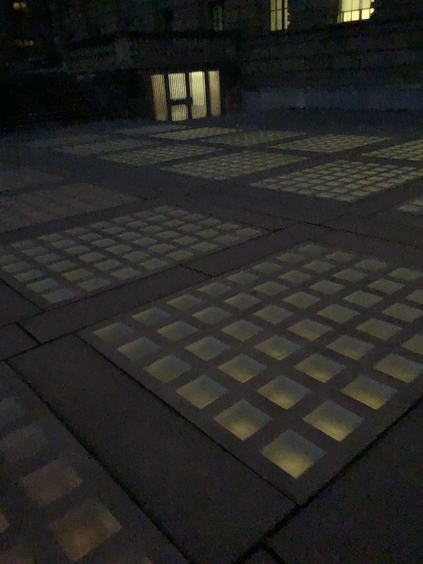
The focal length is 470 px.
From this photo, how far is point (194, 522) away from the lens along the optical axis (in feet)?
5.02

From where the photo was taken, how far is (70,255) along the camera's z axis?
13.0 ft

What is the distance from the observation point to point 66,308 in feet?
10.0

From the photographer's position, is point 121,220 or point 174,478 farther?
point 121,220

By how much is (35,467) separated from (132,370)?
671 millimetres

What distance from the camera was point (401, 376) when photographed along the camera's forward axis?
2178 mm

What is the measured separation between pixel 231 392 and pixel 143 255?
1.98 m

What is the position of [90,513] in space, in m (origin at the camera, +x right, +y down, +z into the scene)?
(-0.41, 0.81, 1.60)

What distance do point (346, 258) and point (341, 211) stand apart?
4.06 ft

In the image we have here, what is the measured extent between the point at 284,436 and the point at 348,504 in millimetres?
376

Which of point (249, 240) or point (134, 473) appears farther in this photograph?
point (249, 240)

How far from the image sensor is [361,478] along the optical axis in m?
1.66

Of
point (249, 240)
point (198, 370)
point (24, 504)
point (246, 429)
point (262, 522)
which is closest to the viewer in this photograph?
point (262, 522)

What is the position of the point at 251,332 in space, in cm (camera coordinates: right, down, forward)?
(23, 32, 264)

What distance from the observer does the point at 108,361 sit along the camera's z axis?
244 centimetres

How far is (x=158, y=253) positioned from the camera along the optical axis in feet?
12.9

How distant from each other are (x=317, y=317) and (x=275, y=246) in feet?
4.14

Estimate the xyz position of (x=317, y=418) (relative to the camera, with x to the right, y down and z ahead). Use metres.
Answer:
(0.45, 0.60, 1.96)

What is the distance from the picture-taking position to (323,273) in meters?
3.36

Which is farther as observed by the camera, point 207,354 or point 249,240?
point 249,240

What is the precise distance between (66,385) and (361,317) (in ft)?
5.46

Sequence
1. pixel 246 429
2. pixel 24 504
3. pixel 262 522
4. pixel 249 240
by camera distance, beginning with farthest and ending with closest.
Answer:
pixel 249 240
pixel 246 429
pixel 24 504
pixel 262 522

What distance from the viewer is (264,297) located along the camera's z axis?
306 cm
